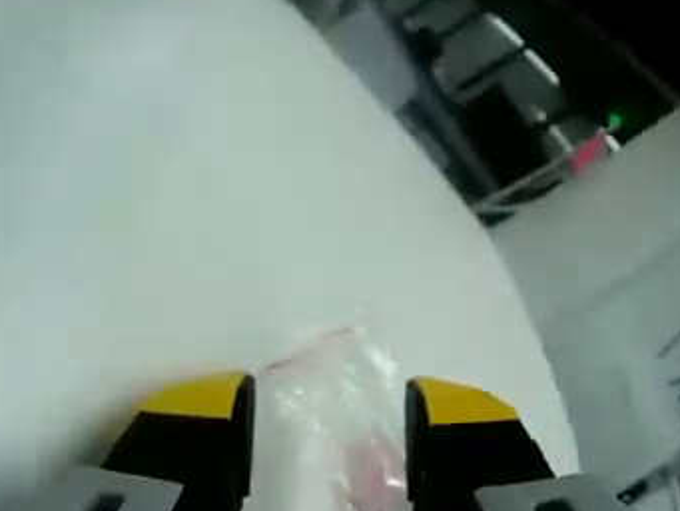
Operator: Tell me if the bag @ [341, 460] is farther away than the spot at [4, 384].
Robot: yes
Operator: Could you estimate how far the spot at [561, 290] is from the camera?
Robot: 219.3 cm
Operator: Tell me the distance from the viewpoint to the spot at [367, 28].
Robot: 220.0 cm
